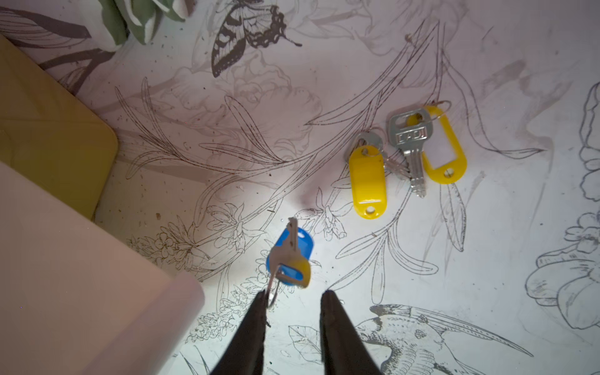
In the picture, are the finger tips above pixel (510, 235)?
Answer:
No
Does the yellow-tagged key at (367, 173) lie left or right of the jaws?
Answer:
Right
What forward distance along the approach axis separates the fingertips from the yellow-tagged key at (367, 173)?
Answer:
About 6.8 centimeters
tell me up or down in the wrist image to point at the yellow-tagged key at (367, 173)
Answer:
Up
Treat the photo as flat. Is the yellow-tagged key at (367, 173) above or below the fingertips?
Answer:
Above
